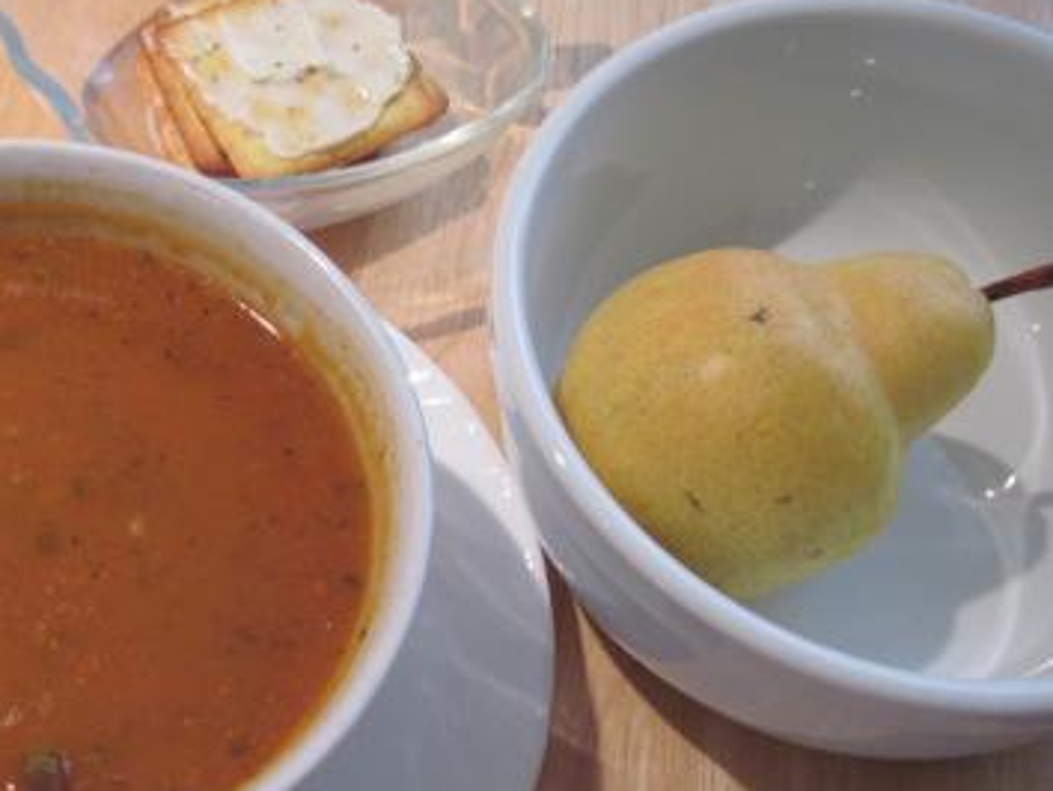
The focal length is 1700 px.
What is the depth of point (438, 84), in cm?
43.9
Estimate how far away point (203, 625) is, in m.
0.304
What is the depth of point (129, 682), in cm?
29.8
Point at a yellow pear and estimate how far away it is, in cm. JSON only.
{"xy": [768, 399], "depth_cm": 32.5}
